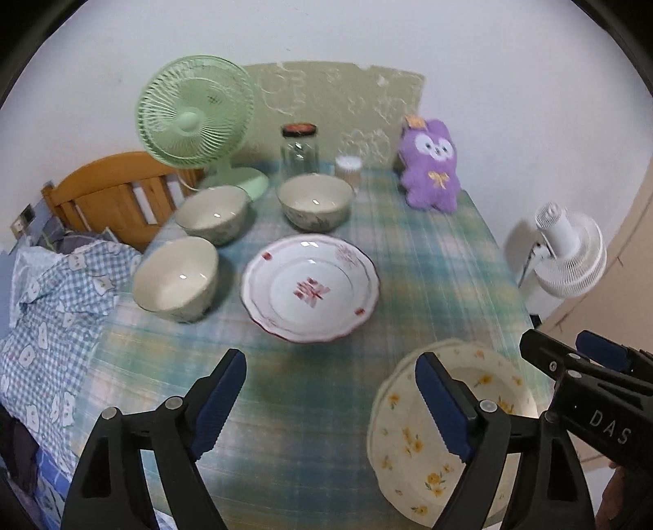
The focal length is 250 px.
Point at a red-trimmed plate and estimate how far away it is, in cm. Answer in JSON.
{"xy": [309, 288], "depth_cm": 34.4}
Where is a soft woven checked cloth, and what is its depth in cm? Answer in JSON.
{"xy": [286, 462], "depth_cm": 20.8}
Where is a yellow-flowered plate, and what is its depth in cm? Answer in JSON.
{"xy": [418, 475], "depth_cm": 17.5}
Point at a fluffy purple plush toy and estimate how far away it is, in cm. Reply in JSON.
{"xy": [427, 151], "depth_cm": 43.9}
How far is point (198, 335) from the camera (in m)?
0.295
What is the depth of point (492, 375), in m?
0.227
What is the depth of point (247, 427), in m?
0.229
